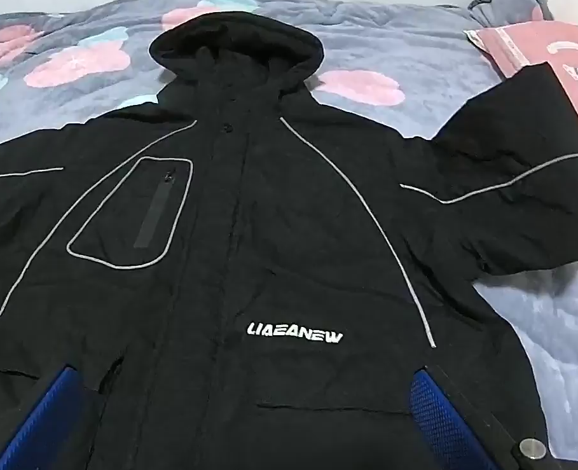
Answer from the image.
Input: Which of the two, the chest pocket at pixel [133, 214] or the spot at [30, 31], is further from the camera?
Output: spot at [30, 31]
